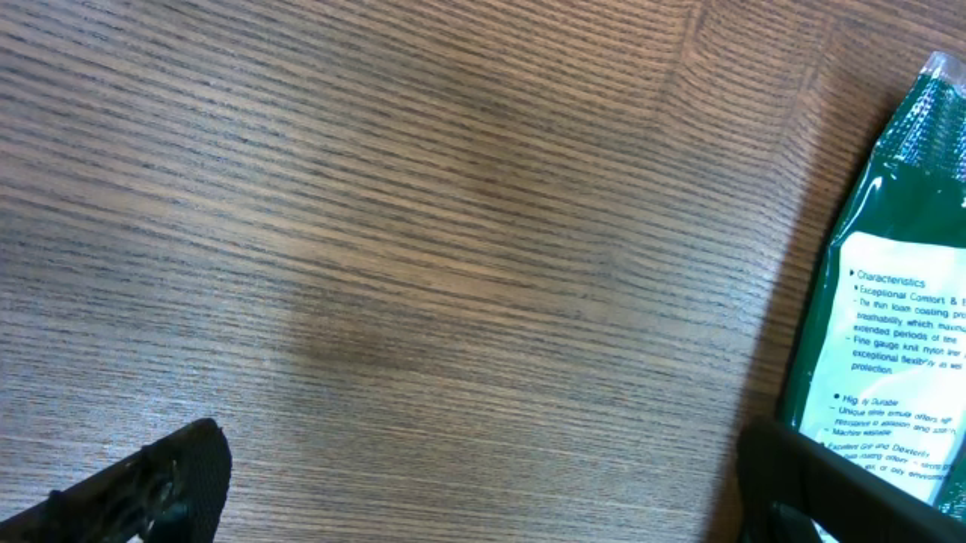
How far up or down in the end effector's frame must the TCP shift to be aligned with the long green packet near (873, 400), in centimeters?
The up/down offset of the long green packet near (873, 400) from the tool axis, in the gripper's own frame, is 2.3 centimeters down.
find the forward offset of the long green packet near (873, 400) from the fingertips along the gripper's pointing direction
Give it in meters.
0.040 meters in the pointing direction.
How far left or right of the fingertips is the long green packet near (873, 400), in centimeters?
Roughly 11.4 centimeters right for the long green packet near (873, 400).
